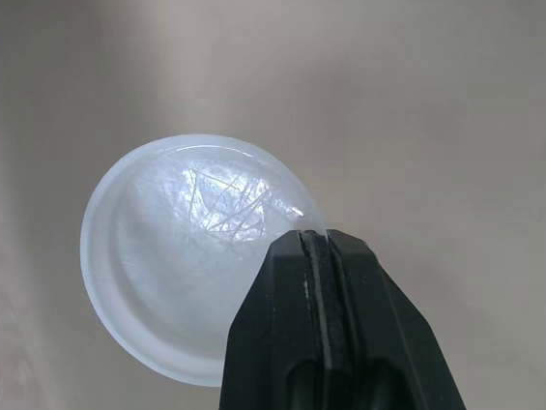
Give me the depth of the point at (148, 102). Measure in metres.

Approximately 0.157 metres.

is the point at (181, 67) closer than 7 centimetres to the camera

nope

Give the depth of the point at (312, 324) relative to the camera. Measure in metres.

It's roughly 0.061 metres from the lens.

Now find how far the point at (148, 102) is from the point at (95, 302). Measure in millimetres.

Close to 86 millimetres.

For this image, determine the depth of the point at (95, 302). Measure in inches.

I'd estimate 4.1 inches.

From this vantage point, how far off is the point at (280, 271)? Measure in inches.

About 2.8 inches.

